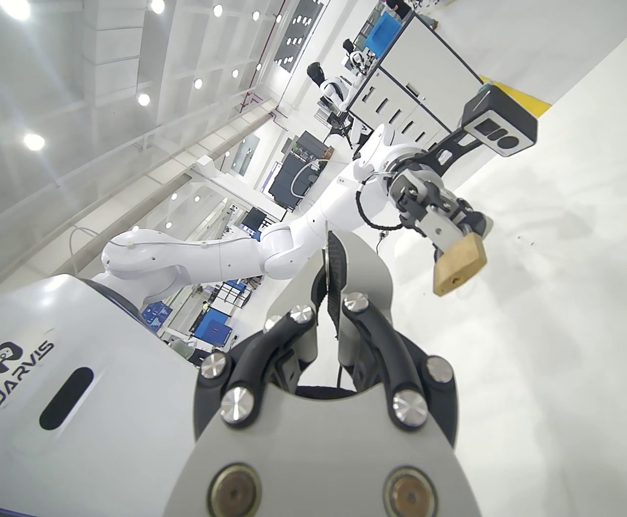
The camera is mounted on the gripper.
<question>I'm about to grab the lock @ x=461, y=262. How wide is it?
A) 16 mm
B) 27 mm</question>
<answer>B</answer>
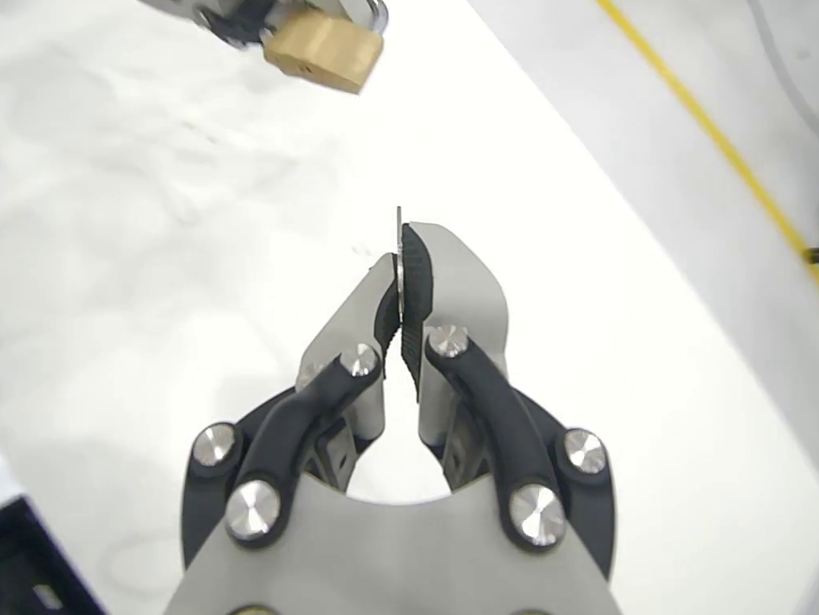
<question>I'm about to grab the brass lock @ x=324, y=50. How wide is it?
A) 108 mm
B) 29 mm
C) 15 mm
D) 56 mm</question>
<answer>B</answer>
